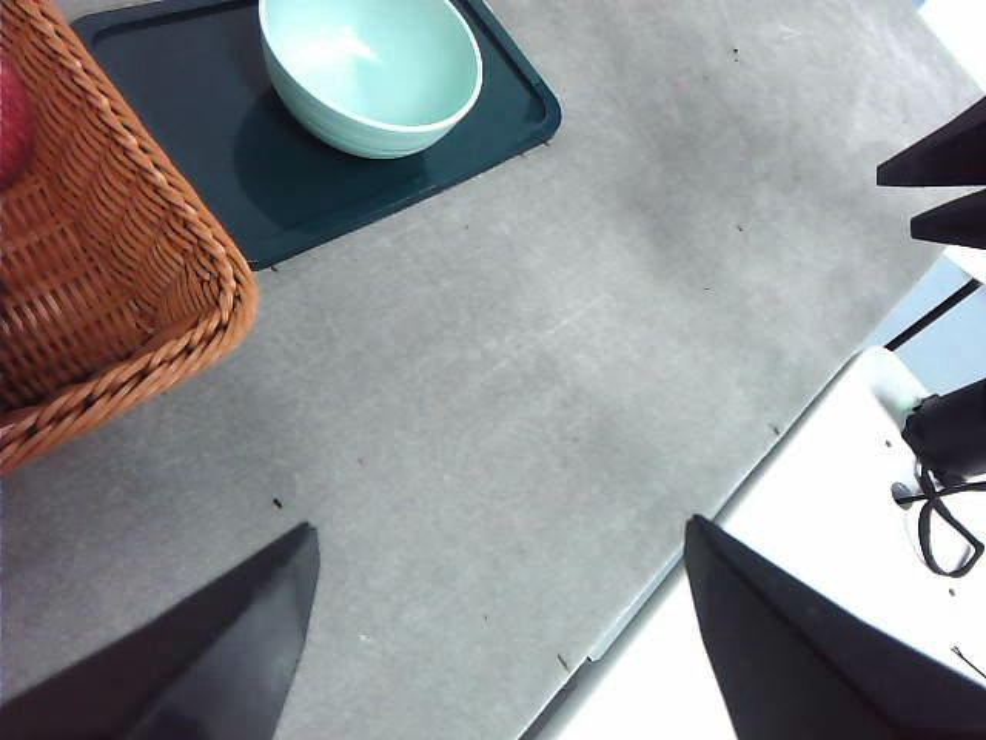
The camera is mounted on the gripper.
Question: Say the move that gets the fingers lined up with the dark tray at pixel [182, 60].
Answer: left 17.7 cm, up 9.5 cm

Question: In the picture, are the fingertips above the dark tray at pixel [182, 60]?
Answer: no

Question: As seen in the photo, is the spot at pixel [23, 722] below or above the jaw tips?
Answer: below

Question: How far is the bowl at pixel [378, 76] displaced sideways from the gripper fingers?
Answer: left 7.9 cm

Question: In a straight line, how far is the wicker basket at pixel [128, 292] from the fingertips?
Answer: 26.9 cm

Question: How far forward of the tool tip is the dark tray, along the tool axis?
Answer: 31.5 cm

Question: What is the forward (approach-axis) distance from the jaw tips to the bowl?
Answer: 36.2 cm

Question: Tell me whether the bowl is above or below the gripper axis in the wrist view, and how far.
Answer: up 9.0 cm

